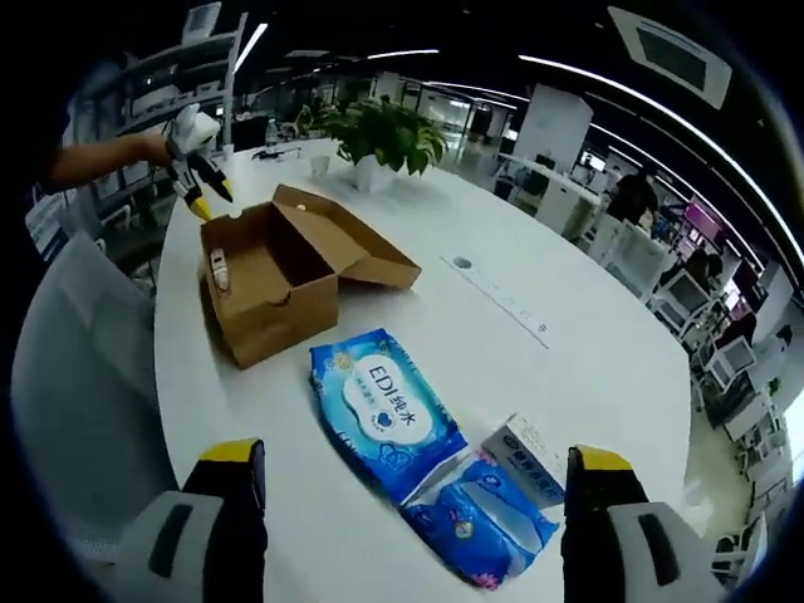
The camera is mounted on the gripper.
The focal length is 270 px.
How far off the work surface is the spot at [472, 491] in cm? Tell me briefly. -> Relative to the work surface, the height of the spot at [472, 491] is 5.8 centimetres.
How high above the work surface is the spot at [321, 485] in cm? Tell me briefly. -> Relative to the work surface, the height of the spot at [321, 485] is 0.0 centimetres.
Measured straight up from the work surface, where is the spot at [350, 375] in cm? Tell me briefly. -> Measured up from the work surface, the spot at [350, 375] is at 3.8 centimetres.
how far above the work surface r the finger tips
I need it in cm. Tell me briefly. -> To bring its tips level with the work surface, the hand must descend 16.1 centimetres.
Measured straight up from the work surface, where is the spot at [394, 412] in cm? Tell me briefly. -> Measured up from the work surface, the spot at [394, 412] is at 3.5 centimetres.
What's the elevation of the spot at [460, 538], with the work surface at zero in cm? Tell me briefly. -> The spot at [460, 538] is 4.9 centimetres above the work surface.
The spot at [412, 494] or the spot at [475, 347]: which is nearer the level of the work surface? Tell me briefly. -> Of the spot at [412, 494] and the spot at [475, 347], the spot at [475, 347] is lower.
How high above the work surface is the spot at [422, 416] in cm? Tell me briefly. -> The spot at [422, 416] is 3.3 centimetres above the work surface.
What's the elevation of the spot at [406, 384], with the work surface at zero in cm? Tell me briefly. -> The spot at [406, 384] is 3.5 centimetres above the work surface.
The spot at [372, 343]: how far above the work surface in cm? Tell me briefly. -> Relative to the work surface, the height of the spot at [372, 343] is 3.8 centimetres.
